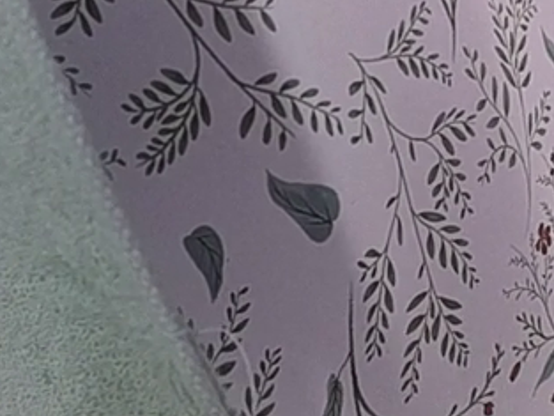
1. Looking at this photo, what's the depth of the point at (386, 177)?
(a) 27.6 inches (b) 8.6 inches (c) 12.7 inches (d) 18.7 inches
(b) 8.6 inches
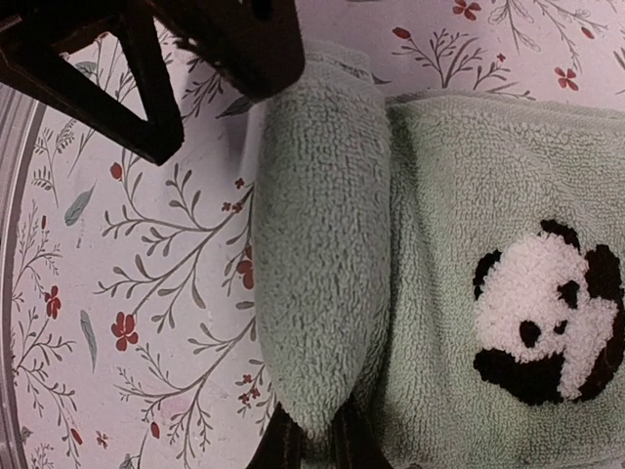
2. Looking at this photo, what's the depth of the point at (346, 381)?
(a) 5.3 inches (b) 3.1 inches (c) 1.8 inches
(b) 3.1 inches
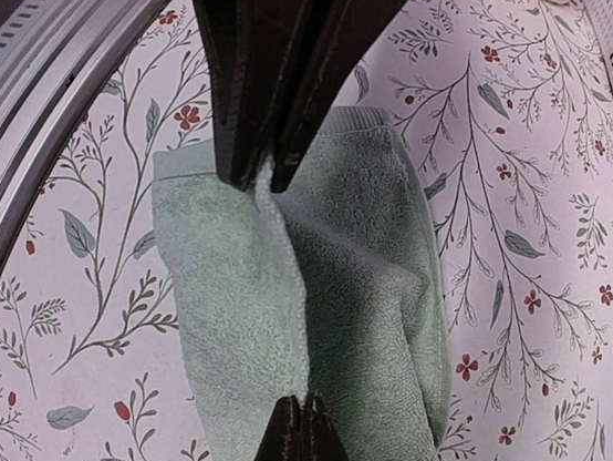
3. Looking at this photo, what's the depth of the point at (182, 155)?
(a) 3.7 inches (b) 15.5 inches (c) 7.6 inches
(c) 7.6 inches
